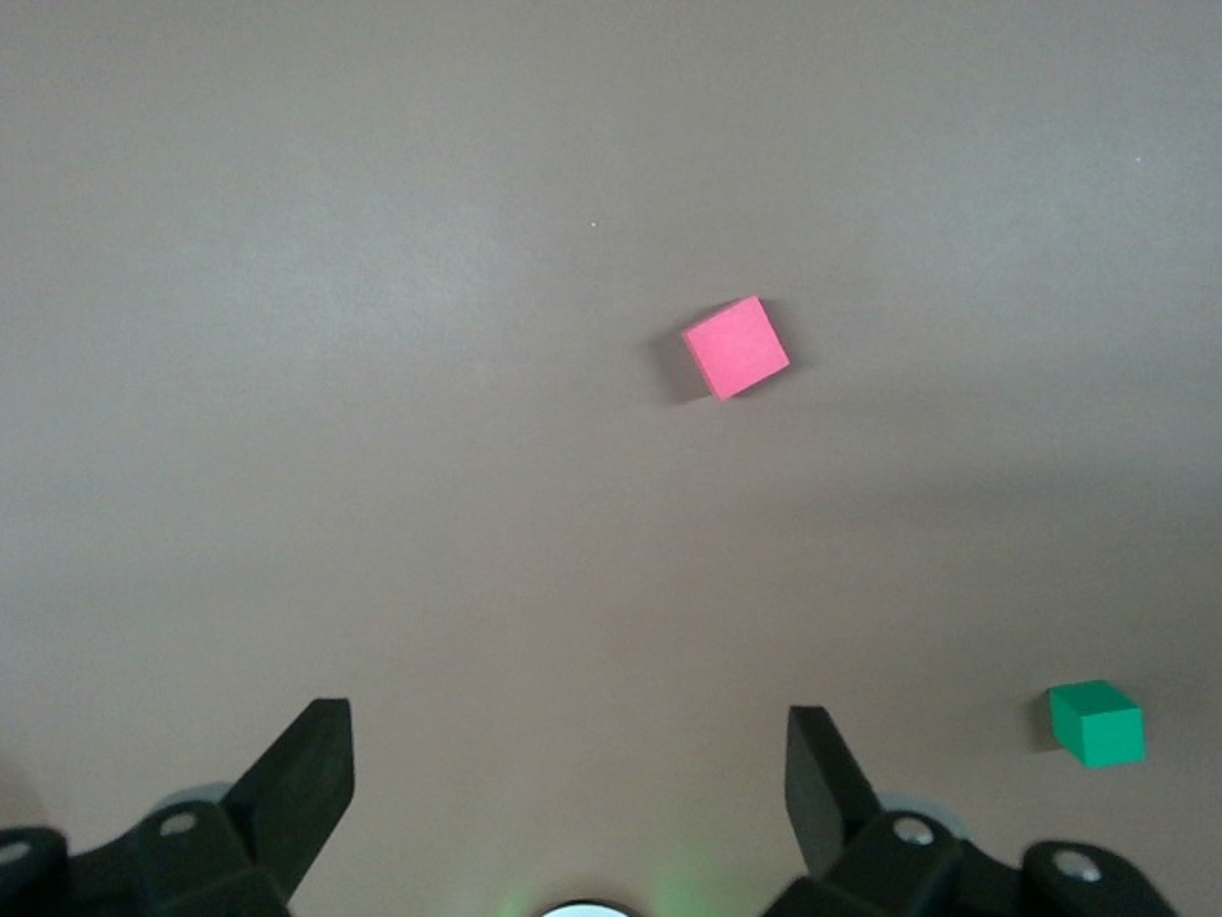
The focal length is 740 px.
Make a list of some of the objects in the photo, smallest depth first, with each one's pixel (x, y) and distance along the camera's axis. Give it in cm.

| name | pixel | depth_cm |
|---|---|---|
| pink cube | [736, 348] | 55.9 |
| green cube | [1096, 721] | 61.4 |

